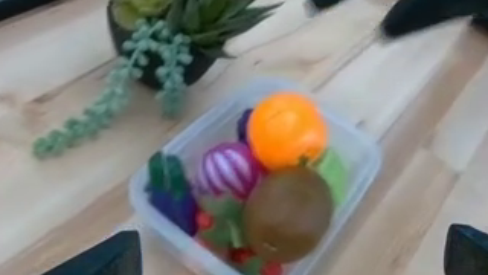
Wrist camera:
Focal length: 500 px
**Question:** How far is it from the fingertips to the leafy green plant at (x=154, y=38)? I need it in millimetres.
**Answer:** roughly 311 millimetres

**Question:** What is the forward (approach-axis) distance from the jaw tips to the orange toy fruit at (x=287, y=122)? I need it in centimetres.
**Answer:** roughly 21.4 centimetres

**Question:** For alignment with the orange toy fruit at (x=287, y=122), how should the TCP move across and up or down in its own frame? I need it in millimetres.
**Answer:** right: 16 millimetres and down: 29 millimetres

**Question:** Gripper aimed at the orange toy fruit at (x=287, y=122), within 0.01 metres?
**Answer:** no

